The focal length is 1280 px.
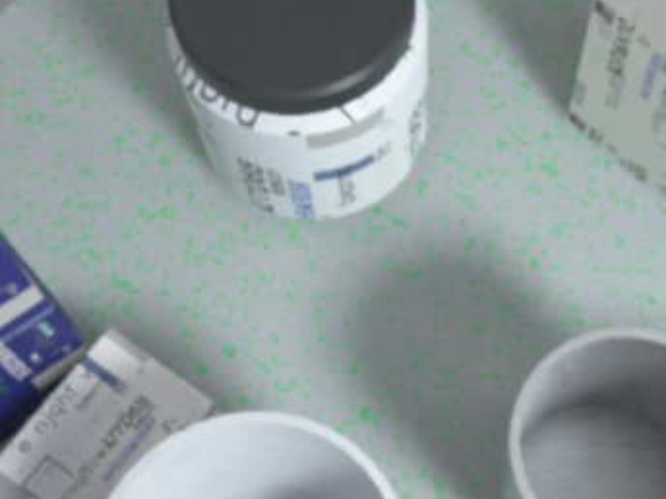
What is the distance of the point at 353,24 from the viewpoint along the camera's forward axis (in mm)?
411

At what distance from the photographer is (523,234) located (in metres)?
0.487

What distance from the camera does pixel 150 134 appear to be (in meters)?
0.512

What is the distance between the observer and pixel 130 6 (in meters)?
0.533

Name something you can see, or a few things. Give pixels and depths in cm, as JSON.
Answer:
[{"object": "jar", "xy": [301, 51], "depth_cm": 40.9}]
